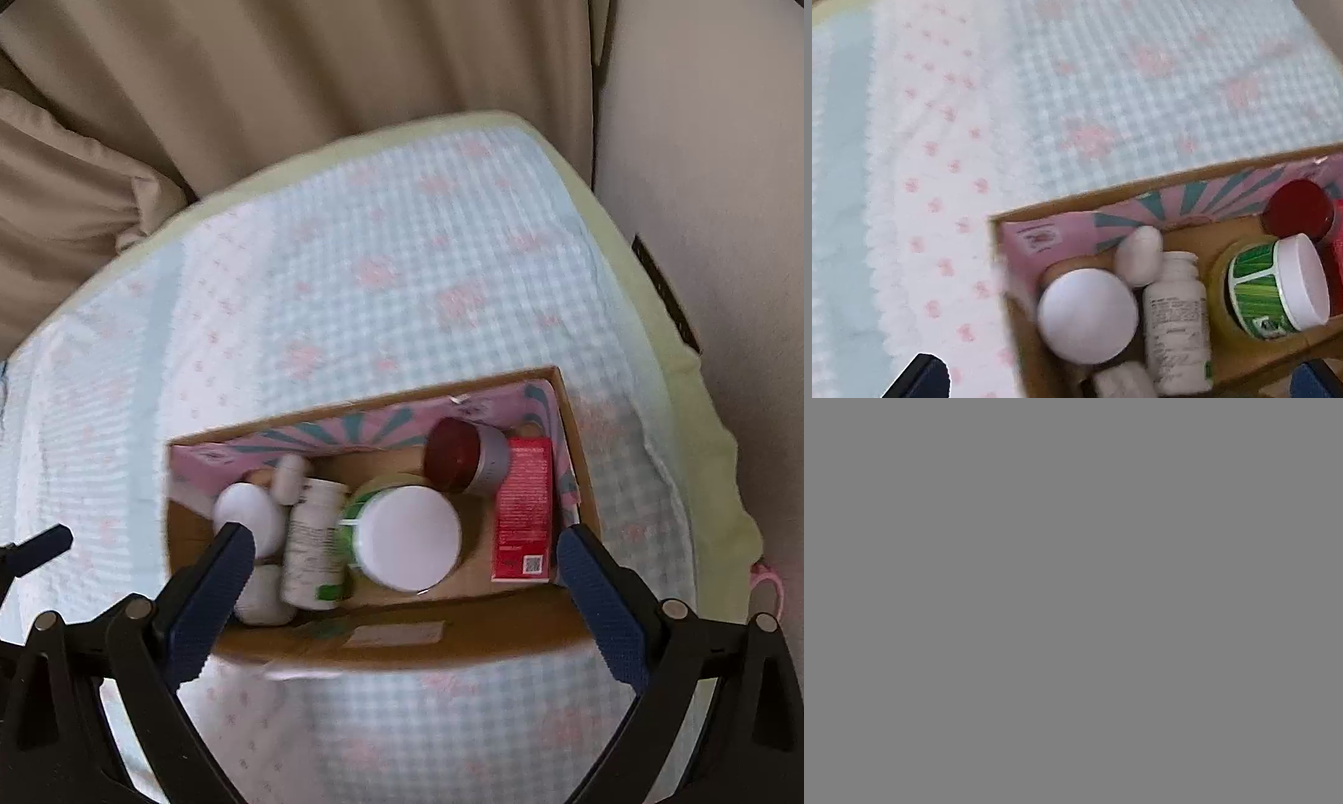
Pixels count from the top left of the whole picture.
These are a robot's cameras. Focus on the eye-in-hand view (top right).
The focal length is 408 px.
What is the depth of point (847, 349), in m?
0.30
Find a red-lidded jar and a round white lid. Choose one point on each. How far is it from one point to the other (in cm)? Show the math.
Red-lidded jar: pixel (1297, 209), depth ≈ 30.4 cm
Round white lid: pixel (1087, 311), depth ≈ 28.2 cm
Offset in the image plane ≈ 18.2 cm
Depth offset = 30.4 − 28.2 = 2.2 cm
Distance = √(offset in the image plane² + depth offset²) = √(18.2² + 2.2²) = 18.3 cm
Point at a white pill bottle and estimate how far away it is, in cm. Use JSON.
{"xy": [1176, 327], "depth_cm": 28.2}
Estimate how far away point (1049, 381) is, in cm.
26.0
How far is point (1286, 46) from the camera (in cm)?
43.4
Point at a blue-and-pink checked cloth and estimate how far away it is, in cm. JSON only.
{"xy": [1055, 72], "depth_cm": 39.7}
